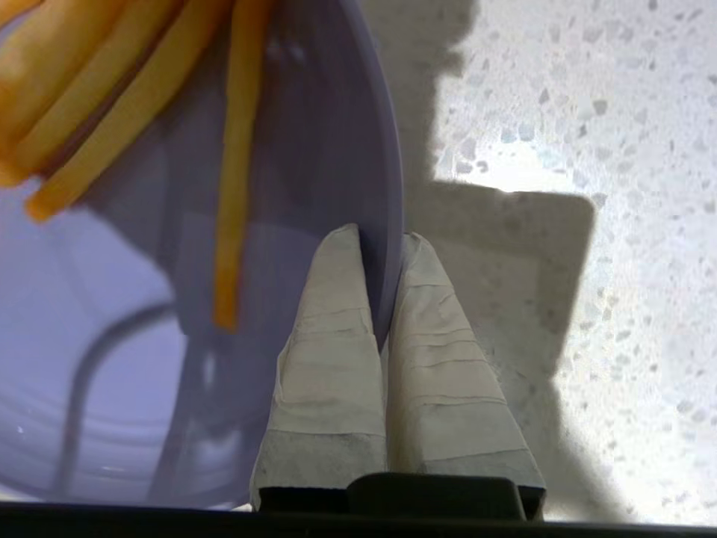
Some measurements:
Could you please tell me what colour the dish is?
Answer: The dish is light purple.
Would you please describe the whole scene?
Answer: A gripper with two pale, wrapped fingers is positioned at the rim of a purple plate, with one finger on either side of the edge. Several yellow-orange fries are on the plate toward the upper left. The plate is on a pale speckled surface with shadows falling across it.
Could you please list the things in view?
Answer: Plate, fries, gripper fingers, speckled surface
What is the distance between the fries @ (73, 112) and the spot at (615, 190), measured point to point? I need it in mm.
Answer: 165
